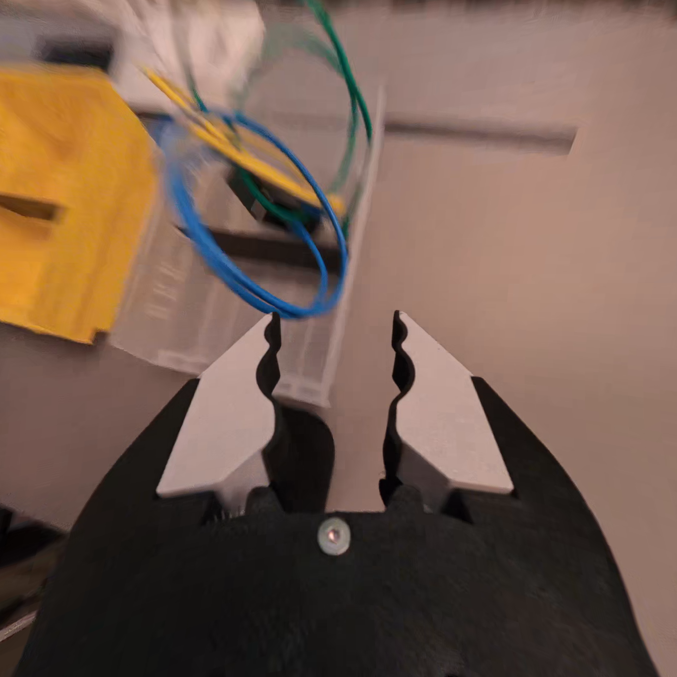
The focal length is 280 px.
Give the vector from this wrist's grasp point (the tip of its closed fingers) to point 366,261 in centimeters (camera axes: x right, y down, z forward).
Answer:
(3.6, -8.3, 19.7)

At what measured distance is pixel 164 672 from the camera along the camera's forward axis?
0.037m

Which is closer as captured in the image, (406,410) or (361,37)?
(406,410)

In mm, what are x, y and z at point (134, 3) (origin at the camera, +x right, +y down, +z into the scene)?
(-295, -484, 410)

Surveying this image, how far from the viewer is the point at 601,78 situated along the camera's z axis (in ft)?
1.103

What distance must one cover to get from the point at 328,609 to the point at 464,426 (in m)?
0.051

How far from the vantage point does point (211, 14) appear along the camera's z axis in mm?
426

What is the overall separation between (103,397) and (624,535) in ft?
1.990

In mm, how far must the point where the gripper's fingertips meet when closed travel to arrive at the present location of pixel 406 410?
83

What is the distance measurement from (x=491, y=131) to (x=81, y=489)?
2.230 ft

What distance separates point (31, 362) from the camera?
0.400 meters

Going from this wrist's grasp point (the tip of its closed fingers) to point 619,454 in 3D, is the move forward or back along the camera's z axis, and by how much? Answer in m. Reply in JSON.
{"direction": "forward", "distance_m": 0.132}

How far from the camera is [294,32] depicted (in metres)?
0.408

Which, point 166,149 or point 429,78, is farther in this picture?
point 166,149

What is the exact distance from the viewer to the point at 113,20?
1.520ft

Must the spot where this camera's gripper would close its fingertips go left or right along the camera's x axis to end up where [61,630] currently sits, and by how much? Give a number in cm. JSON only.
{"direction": "left", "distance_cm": 4.0}

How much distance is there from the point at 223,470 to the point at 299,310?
0.481 feet

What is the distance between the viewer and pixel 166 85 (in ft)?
0.716

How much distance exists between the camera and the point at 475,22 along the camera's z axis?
36.8cm

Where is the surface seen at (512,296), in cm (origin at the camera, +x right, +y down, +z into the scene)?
(19.7, -4.7, 32.1)

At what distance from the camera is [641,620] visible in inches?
10.35

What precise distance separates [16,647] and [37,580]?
11.5 cm

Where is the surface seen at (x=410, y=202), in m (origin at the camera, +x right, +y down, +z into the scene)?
(0.089, -0.169, 0.352)

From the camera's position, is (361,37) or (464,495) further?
(361,37)

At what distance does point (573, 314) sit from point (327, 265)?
276mm

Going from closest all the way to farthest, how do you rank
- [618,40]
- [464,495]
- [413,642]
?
[413,642]
[464,495]
[618,40]

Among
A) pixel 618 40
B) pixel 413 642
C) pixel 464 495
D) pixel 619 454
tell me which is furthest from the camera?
pixel 618 40
